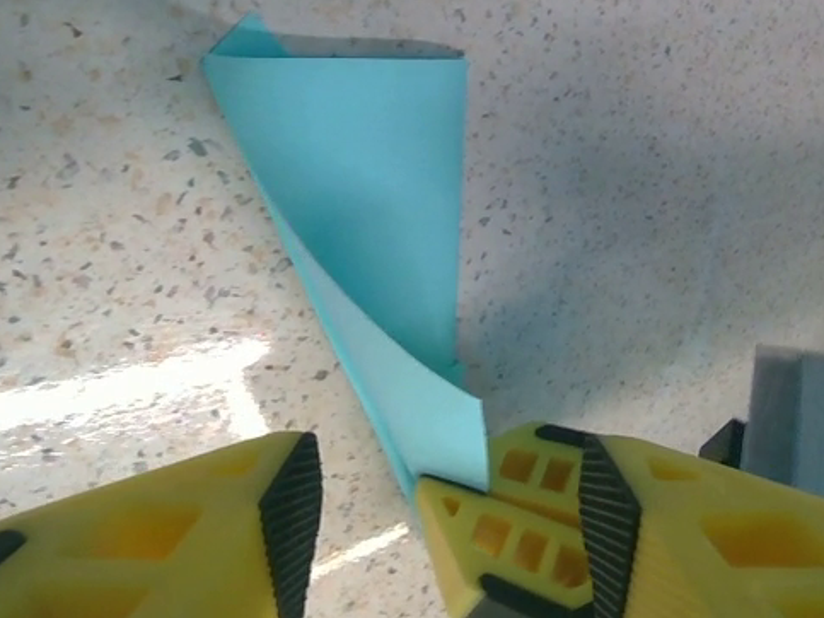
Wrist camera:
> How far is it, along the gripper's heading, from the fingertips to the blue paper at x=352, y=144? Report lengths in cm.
approx. 10.0 cm
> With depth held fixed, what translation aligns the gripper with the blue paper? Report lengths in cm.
left: 2.7 cm, up: 1.0 cm
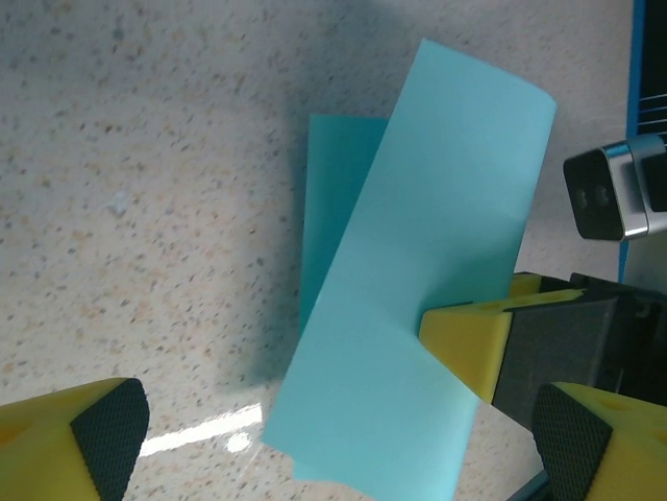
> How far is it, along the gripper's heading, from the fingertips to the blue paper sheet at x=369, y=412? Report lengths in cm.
approx. 5.4 cm
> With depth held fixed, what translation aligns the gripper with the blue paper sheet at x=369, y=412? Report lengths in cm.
right: 1.3 cm, down: 6.6 cm
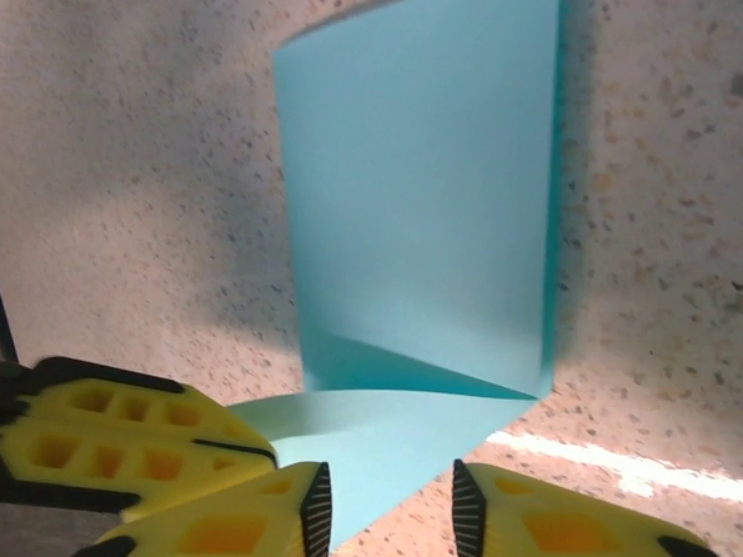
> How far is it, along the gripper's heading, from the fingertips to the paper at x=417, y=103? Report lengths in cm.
approx. 6.9 cm
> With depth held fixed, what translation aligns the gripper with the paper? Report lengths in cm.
right: 0.7 cm, up: 6.3 cm
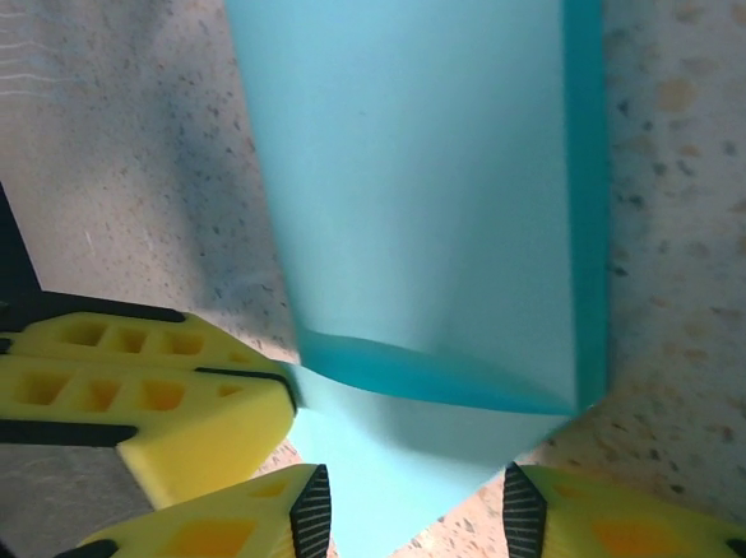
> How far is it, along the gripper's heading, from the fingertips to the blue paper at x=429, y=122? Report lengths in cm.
approx. 2.1 cm
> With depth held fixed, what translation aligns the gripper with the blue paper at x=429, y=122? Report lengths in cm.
right: 0.2 cm, up: 6.2 cm
